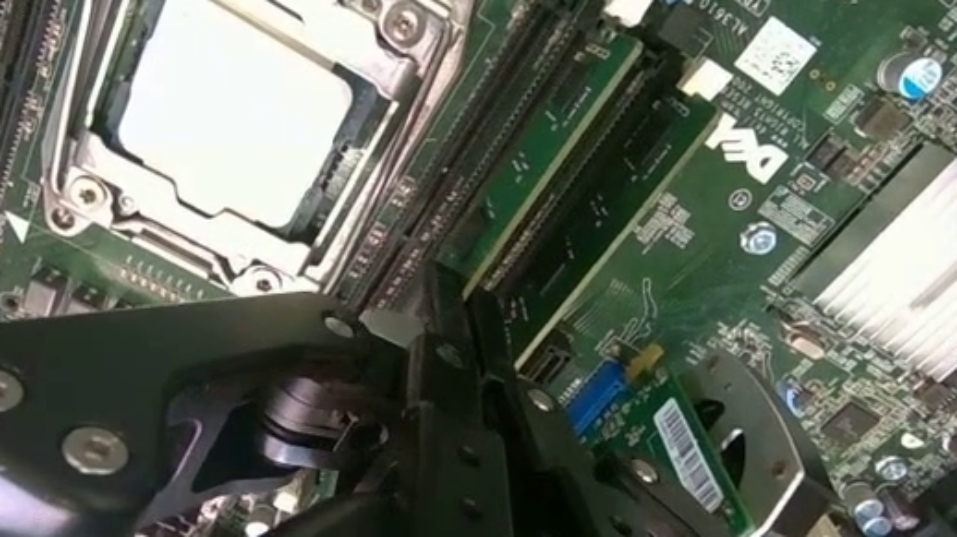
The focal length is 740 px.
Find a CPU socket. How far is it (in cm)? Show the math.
Location: (259, 74)
Edges: (73, 58), (420, 138)
Apparent span = √((420 − 73)² + (138 − 58)²) = 356 px
Actual span ≈ 7.8 cm
Distance from the camera = focal length × actual span / apparent span = 740 × 7.8 / 356 = 16.2 cm
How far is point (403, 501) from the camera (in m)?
0.088
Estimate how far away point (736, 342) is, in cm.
19.1
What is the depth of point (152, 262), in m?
0.187
